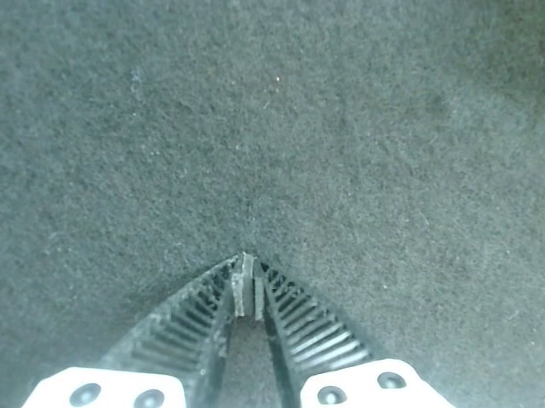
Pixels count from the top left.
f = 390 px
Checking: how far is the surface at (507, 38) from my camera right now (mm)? 126
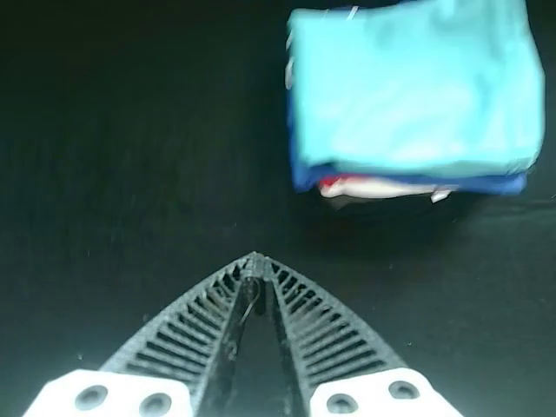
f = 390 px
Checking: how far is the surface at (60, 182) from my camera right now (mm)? 358
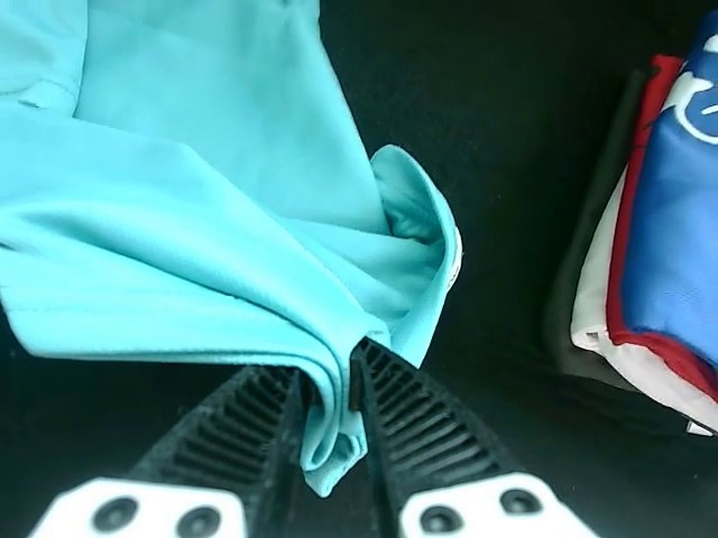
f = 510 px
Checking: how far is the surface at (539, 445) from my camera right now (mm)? 252
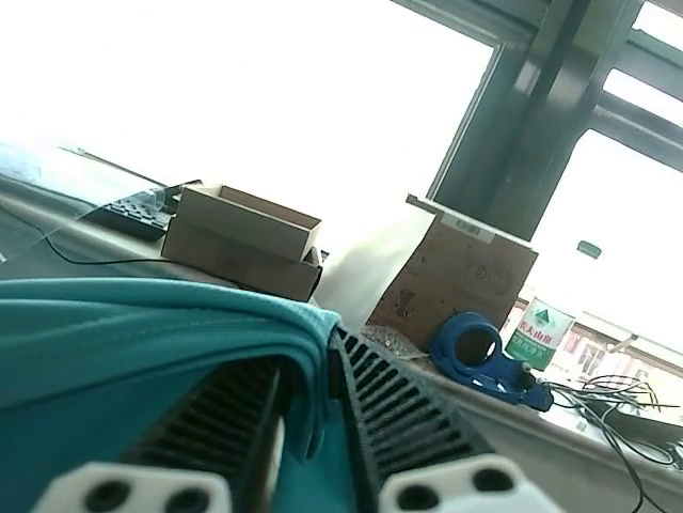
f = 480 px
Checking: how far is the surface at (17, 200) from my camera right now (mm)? 627
